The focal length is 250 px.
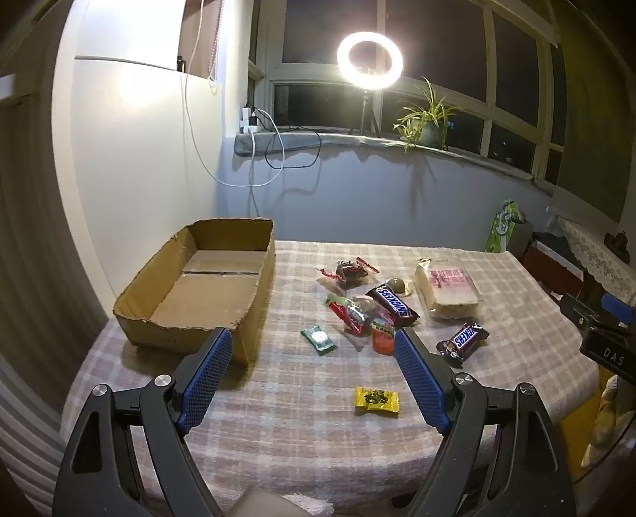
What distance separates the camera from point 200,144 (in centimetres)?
57.6

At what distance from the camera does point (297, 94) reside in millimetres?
1275

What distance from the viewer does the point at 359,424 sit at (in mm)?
190

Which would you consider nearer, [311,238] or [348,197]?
[348,197]

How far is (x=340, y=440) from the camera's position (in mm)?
176

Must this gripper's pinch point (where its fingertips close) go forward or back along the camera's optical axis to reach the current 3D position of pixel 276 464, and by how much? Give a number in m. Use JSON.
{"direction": "forward", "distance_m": 0.022}

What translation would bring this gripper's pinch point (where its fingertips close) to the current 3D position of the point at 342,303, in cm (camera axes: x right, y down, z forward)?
(4.1, 1.9, 20.7)

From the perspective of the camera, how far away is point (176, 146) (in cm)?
45.7

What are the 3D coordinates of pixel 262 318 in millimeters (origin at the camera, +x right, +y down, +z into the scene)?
(-65, 71, 309)

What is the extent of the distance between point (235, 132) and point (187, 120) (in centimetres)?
38.0

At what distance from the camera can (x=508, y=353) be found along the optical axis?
0.795ft

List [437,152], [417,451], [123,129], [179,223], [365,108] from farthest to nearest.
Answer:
[365,108] > [437,152] > [179,223] > [123,129] > [417,451]

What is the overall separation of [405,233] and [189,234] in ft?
2.58

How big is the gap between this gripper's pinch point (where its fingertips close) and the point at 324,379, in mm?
134

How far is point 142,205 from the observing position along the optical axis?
37.2cm

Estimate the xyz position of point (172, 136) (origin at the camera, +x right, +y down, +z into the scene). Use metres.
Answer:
(-0.318, -0.290, 0.432)

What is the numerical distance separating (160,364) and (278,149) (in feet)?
2.42

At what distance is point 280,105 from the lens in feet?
4.33

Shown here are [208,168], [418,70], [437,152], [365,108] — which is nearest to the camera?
[208,168]

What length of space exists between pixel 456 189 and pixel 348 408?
91.9 cm

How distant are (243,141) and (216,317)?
66.4 cm

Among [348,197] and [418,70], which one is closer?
[348,197]

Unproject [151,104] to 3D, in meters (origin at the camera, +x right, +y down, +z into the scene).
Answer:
(-0.315, -0.310, 0.320)

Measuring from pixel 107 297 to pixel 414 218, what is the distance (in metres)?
0.97

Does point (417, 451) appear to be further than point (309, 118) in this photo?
No

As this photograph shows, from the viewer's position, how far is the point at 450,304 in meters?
0.30

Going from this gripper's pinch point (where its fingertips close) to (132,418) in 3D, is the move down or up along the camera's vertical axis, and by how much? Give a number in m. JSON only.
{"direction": "down", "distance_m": 0.017}
